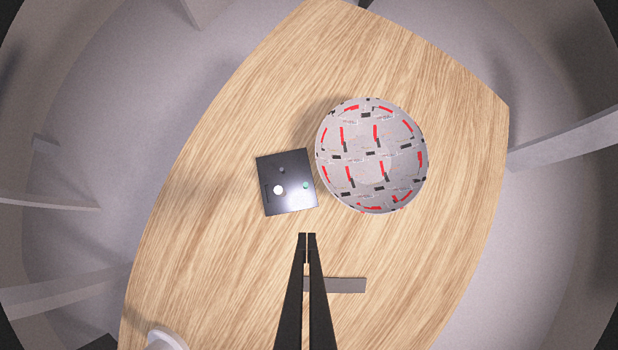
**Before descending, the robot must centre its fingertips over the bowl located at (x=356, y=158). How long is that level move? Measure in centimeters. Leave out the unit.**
12.8

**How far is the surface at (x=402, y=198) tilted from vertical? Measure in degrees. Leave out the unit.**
40

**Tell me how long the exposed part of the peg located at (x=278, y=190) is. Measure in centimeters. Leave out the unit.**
4.8

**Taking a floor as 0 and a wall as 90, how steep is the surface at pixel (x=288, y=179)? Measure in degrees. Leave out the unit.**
0

